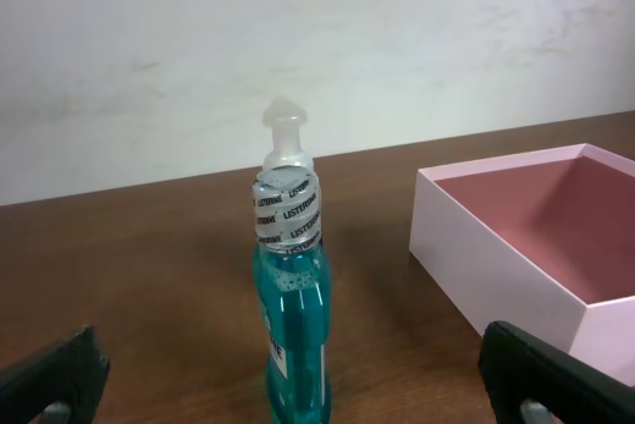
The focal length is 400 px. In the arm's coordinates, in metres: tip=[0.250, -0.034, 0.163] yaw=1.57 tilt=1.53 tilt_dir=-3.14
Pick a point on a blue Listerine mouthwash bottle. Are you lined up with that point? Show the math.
Blue Listerine mouthwash bottle: pixel (291, 266)
Where the gripper would land if lowered straight down: below the image
Offset right in the image: about -0.004 m
Offset up in the image: about 0.082 m
Image right, in the arm's axes = (cos(yaw), sin(yaw)) = (cos(1.57), sin(1.57)) = (0.001, 1.000)
Image up, in the arm's axes = (-sin(yaw), cos(yaw)) = (-1.000, 0.001)
Move = offset right * image right + offset up * image up = -0.004 * (0.001, 1.000) + 0.082 * (-1.000, 0.001) = (-0.082, -0.004) m
Goal = tip + move = (0.250, -0.034) + (-0.082, -0.004) = (0.168, -0.038) m
Distance to move = sqrt((-0.082)^2 + (-0.004)^2) = 0.082 m
Lined up (within 0.02 m)? 0.082 >= 0.02, so no
